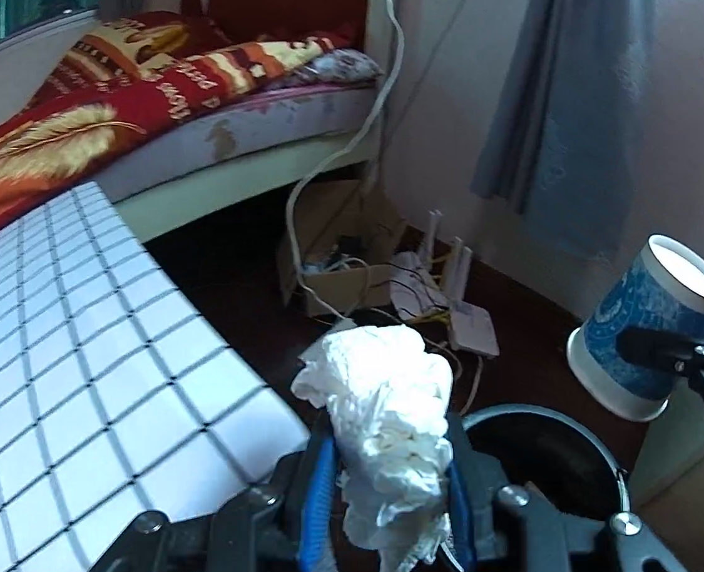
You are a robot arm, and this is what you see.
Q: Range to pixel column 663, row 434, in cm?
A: Its depth is about 50.5 cm.
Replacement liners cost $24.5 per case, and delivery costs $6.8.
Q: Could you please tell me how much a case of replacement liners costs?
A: A case of replacement liners costs $24.5.
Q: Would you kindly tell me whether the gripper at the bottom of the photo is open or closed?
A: The gripper is closed around what it is holding.
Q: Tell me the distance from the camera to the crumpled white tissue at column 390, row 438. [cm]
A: It's 9.6 cm away.
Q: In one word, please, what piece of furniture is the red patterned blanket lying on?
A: Bed
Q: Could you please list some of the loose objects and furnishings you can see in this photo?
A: Crumpled tissue, paper cup, bin, cardboard box, curtain
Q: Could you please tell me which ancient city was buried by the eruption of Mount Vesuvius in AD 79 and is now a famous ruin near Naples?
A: The city was Pompeii.
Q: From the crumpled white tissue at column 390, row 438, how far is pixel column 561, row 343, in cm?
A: I'd say 86.5 cm.
